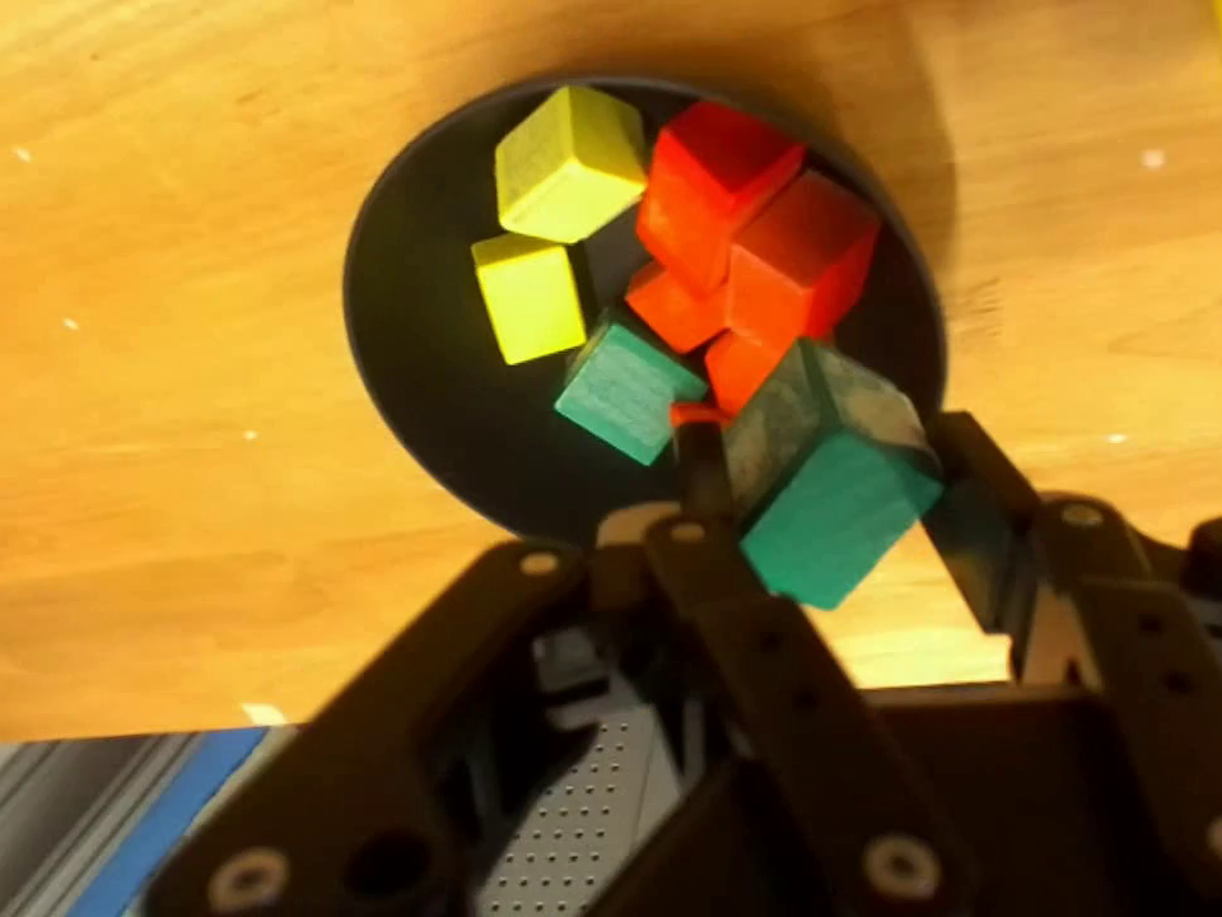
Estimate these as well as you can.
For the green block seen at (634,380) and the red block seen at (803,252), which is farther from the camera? the green block
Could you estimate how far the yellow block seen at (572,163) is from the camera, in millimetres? 243 mm
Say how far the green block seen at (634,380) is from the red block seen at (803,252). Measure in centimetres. 7.4 cm
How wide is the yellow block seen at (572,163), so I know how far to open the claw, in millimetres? 42 mm
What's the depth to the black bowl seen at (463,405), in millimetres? 300 mm
